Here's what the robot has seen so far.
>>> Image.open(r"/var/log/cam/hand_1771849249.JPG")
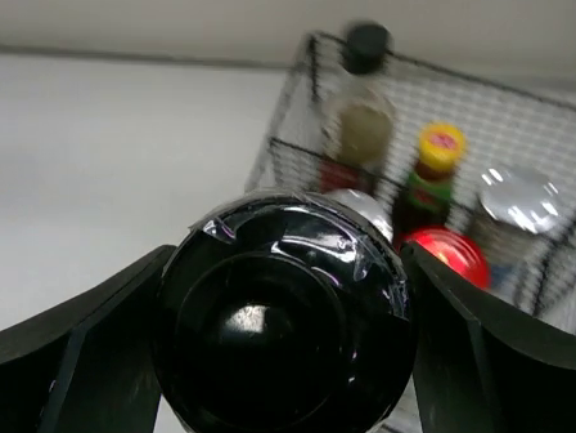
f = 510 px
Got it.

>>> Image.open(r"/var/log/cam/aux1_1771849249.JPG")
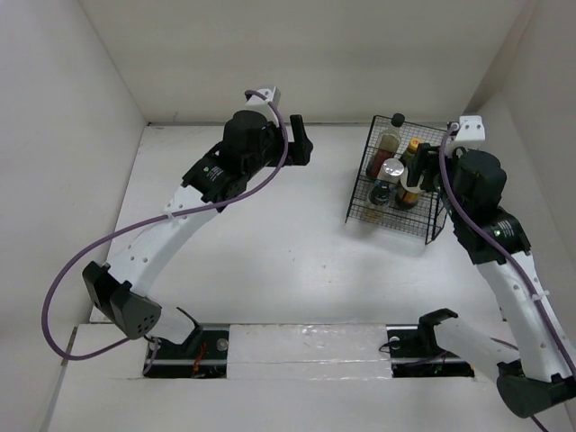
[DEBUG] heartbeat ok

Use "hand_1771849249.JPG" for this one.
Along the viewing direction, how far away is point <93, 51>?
~740 millimetres.
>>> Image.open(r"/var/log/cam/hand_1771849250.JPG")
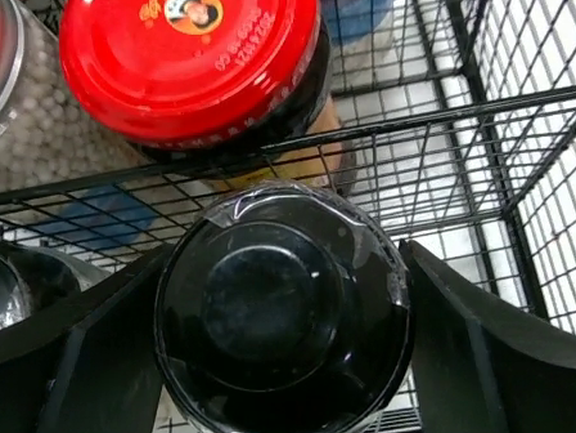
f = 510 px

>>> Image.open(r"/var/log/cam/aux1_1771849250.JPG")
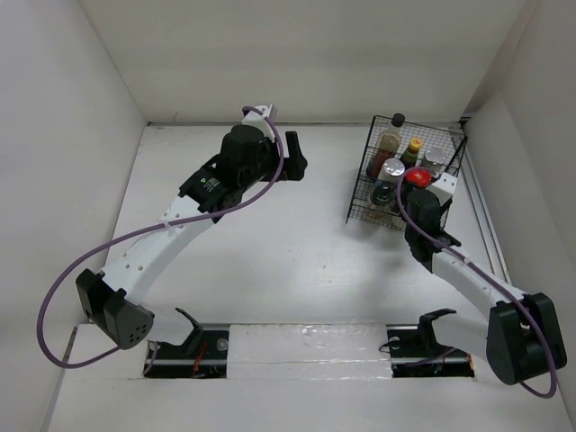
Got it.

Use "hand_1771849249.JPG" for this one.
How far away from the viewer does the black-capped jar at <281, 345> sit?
~108 millimetres.
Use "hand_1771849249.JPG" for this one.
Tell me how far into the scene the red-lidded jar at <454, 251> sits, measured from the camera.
~353 millimetres.
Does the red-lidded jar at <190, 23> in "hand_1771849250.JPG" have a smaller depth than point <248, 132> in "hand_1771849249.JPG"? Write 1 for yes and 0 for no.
1
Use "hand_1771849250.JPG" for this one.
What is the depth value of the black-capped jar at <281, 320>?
~105 millimetres.
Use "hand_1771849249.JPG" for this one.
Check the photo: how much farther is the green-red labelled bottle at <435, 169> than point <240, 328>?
~240 millimetres.
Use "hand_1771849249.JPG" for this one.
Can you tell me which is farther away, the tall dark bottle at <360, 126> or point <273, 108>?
Point <273, 108>.
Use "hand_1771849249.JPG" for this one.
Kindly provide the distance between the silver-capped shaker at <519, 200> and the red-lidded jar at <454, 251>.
~60 millimetres.
